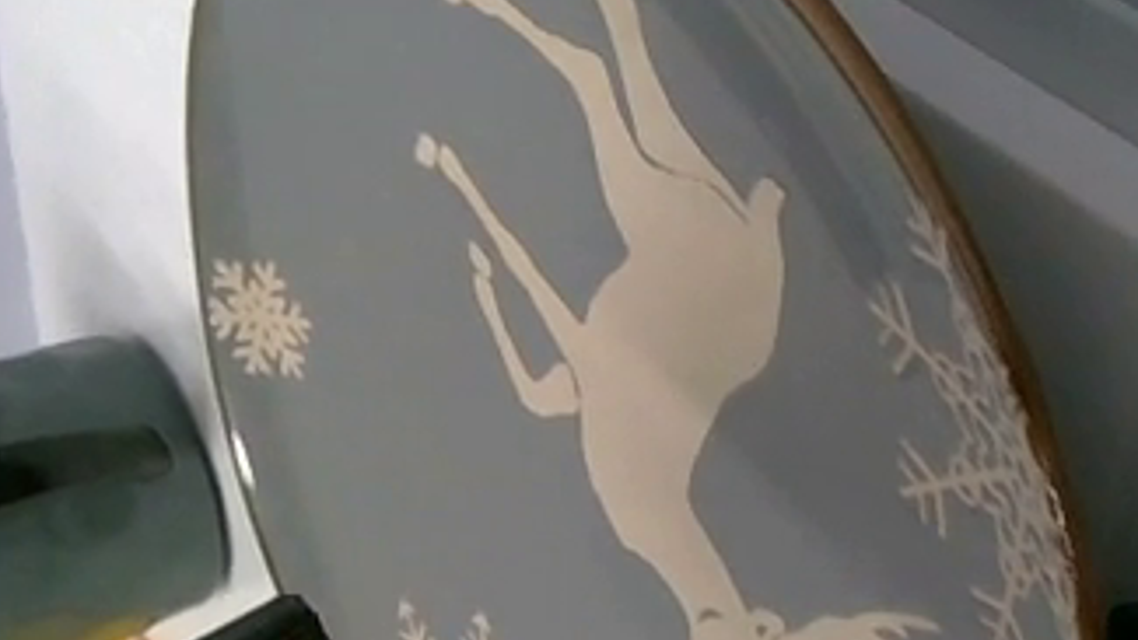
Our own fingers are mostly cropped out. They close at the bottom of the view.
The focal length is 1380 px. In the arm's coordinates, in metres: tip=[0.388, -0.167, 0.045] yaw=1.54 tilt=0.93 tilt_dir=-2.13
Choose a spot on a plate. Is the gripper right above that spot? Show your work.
Plate: at (646, 456)
Going straight down, the gripper lands at: (853, 552)
Gap right in the picture ≈ -0.044 m
Gap up in the picture ≈ -0.004 m
Picture right, in the arm's axes = (cos(yaw), sin(yaw)) = (cos(1.54), sin(1.54)) = (0.031, 1.000)
Picture up, in the arm's axes = (-sin(yaw), cos(yaw)) = (-1.000, 0.031)
Move = gap right × picture right + gap up × picture up = -0.044 × (0.031, 1.000) + (-0.004) × (-1.000, 0.031) = (0.003, -0.044) m
Target = tip + move = (0.388, -0.167) + (0.003, -0.044) = (0.391, -0.211) m
Distance to move = √(0.003² + (-0.044)²) = 0.044 m
Lined up (within 0.02 m)? 0.044 ≥ 0.02, so no
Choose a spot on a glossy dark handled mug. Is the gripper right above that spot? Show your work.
Glossy dark handled mug: at (15, 508)
Going straight down, the gripper lands at: (853, 552)
Gap right in the picture ≈ -0.237 m
Gap up in the picture ≈ -0.077 m (as if seen from straight overhead; perspective puts the point's pixel above the landing spot)
Picture right, in the arm's axes = (cos(yaw), sin(yaw)) = (cos(1.54), sin(1.54)) = (0.031, 1.000)
Picture up, in the arm's axes = (-sin(yaw), cos(yaw)) = (-1.000, 0.031)
Move = gap right × picture right + gap up × picture up = -0.237 × (0.031, 1.000) + (-0.077) × (-1.000, 0.031) = (0.070, -0.239) m
Target = tip + move = (0.388, -0.167) + (0.070, -0.239) = (0.458, -0.406) m
Distance to move = √(0.070² + (-0.239)²) = 0.249 m
Lined up (within 0.02 m)? 0.249 ≥ 0.02, so no
